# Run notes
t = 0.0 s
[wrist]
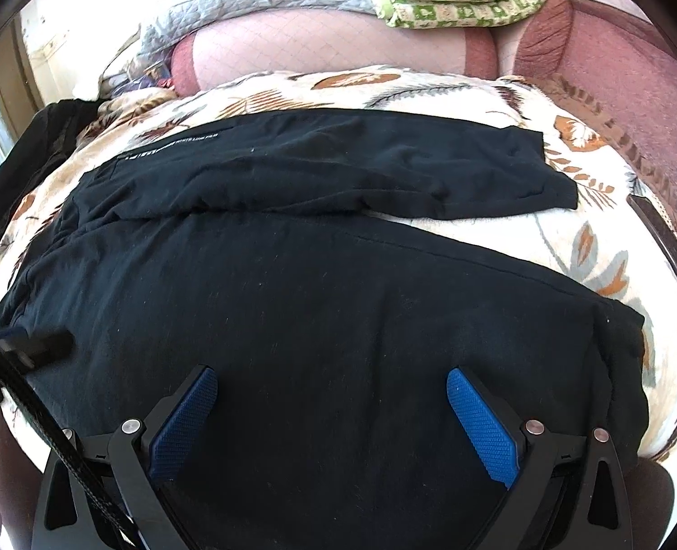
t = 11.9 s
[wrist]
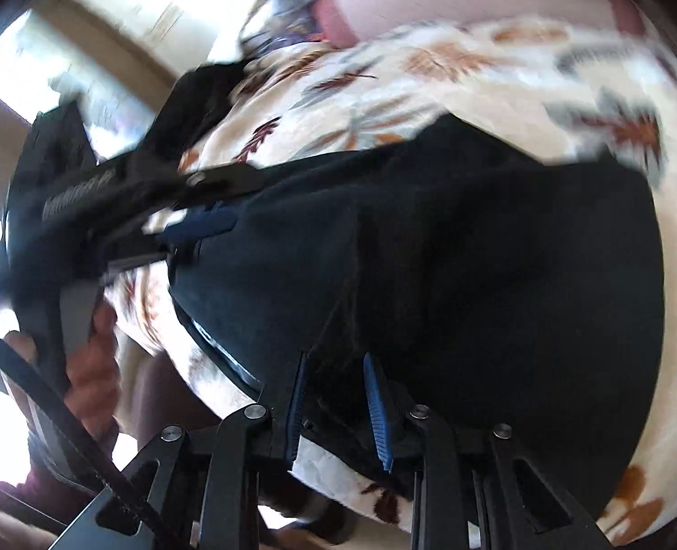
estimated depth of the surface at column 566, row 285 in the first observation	0.123 meters
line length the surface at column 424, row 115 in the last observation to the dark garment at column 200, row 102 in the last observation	0.635 meters
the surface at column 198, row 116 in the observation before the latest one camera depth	0.330 meters
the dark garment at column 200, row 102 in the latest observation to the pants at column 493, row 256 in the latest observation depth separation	0.439 meters
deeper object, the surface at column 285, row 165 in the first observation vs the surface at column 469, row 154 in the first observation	the surface at column 469, row 154 in the first observation
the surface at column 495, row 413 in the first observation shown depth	0.070 meters
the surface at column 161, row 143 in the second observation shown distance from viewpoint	0.507 meters
